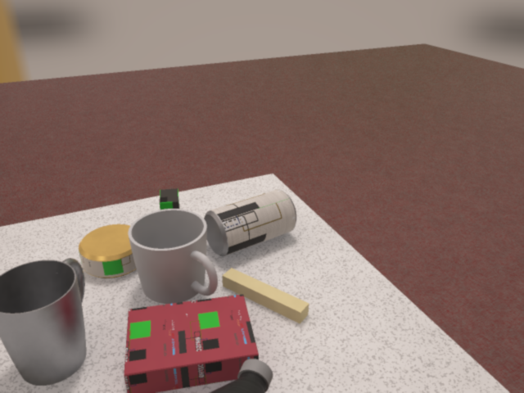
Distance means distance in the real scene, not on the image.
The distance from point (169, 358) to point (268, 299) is 143 millimeters.
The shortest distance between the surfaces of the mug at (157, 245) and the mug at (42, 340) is 57 millimeters.
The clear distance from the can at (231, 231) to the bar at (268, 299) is 31 millimeters.
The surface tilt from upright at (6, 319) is 1 deg.
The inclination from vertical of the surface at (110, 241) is 90 deg.
